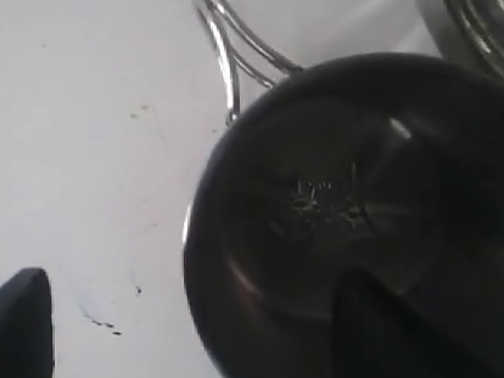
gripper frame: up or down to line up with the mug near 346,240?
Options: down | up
down
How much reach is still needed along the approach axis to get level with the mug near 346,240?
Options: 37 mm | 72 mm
72 mm
